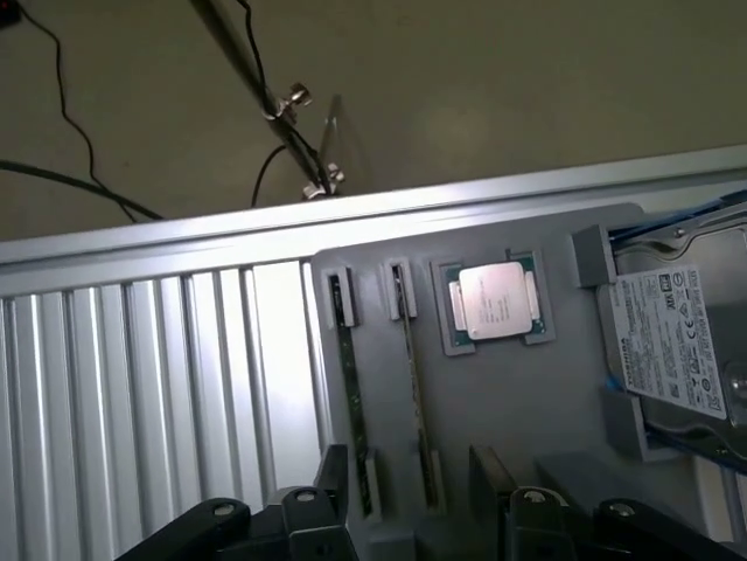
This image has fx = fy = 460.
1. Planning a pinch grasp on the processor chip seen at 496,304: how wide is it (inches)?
1.5 inches
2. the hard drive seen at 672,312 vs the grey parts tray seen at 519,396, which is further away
the grey parts tray
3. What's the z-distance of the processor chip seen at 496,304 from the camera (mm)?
265 millimetres
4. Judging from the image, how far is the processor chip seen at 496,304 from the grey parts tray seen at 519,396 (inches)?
2.3 inches
